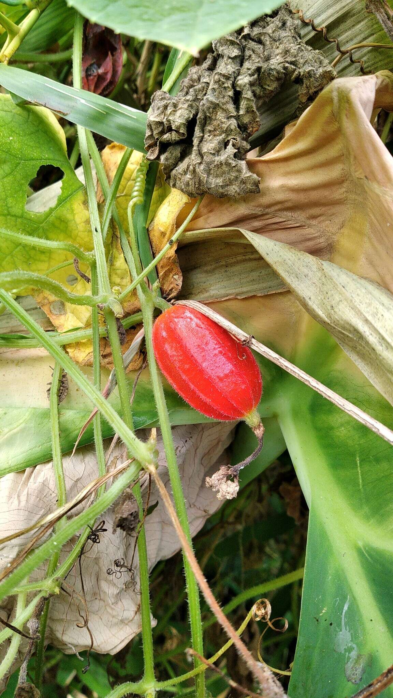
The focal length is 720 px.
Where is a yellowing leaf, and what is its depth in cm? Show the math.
Position in the image: (164, 235)
Edges: (165, 297), (173, 189)
Apparent size = √((173 − 165)² + (297 − 189)²) = 108 px
True size ≈ 4.0 cm
Depth = focal length × true size ÷ apparent size = 720 × 4.0 ÷ 108 = 26.7 cm
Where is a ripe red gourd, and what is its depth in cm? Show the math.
Position in the image: (209, 369)
Edges: (166, 310), (261, 446)
Apparent size = √((261 − 166)² + (446 − 310)²) = 166 px
True size ≈ 5.5 cm
Depth = focal length × true size ÷ apparent size = 720 × 5.5 ÷ 166 = 23.9 cm
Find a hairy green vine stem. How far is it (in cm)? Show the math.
Position in the image: (117, 357)
Edges: (77, 15), (151, 679)
Apparent size = √((151 − 77)² + (679 − 15)²) = 668 px
True size ≈ 23.4 cm
Depth = focal length × true size ÷ apparent size = 720 × 23.4 ÷ 668 = 25.2 cm
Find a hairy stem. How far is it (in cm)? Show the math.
Position in the image: (139, 499)
Edges: (111, 315), (153, 680)
Apparent size = √((153 − 111)² + (680 − 315)²) = 367 px
True size ≈ 12.6 cm
Depth = focal length × true size ÷ apparent size = 720 × 12.6 ÷ 367 = 24.7 cm
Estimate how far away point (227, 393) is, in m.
0.234
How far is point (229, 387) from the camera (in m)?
0.233
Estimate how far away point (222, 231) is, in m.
0.252
